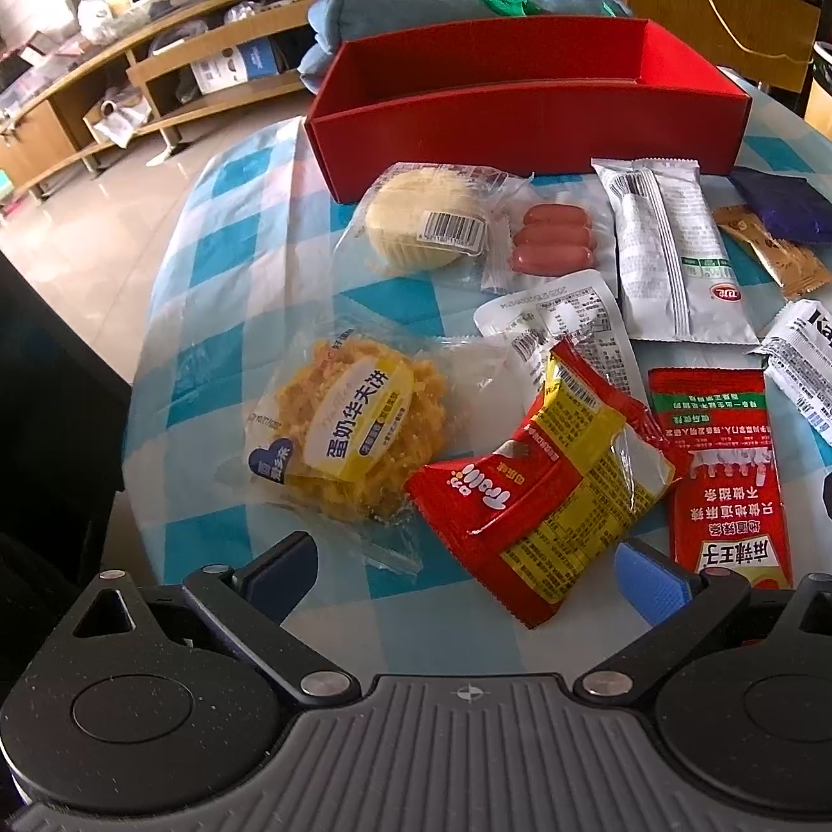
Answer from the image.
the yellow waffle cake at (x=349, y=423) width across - 7 cm
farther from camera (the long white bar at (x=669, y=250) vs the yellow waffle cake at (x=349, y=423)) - The long white bar
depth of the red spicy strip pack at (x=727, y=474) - 19 cm
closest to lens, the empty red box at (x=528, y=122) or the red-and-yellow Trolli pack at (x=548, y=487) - The red-and-yellow Trolli pack
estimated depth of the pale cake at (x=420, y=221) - 22 cm
